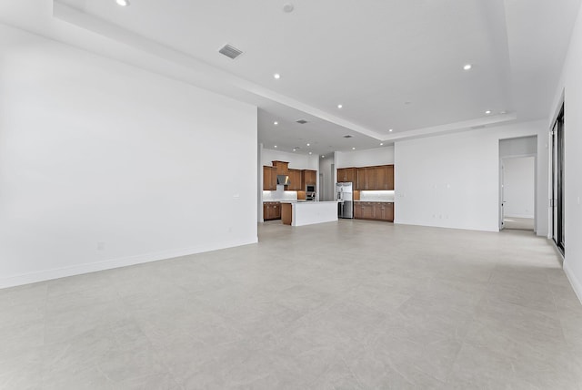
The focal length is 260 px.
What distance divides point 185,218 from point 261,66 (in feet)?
10.3

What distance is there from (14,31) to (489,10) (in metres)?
6.04

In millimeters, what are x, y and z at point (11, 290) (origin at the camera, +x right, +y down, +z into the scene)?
(-3446, 1171, 3170)

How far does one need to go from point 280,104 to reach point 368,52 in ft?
7.67

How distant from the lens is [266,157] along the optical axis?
12.0 metres

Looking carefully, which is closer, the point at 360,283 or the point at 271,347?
the point at 271,347

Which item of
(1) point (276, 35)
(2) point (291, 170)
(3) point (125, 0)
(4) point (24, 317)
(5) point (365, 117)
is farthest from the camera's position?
(2) point (291, 170)

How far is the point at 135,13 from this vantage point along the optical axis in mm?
3279

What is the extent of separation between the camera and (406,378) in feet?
5.32

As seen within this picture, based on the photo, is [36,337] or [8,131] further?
[8,131]

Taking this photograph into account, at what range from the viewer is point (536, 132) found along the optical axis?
24.3ft

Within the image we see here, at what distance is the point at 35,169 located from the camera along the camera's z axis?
11.4 feet

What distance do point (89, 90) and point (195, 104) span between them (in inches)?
66.2

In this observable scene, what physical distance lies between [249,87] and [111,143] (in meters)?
2.67

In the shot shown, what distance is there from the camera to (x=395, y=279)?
3514 mm

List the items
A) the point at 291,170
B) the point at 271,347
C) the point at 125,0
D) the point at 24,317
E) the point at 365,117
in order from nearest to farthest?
the point at 271,347 → the point at 24,317 → the point at 125,0 → the point at 365,117 → the point at 291,170

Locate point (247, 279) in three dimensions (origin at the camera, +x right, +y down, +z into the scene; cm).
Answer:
(-60, 116, 356)

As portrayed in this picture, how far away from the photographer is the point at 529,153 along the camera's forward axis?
7.79 metres

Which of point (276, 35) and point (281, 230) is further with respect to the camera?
point (281, 230)

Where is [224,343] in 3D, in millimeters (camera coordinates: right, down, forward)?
(-526, 1163, 2025)

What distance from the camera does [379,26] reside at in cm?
348

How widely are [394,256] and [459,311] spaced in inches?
87.5

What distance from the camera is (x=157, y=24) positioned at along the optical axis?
3484mm
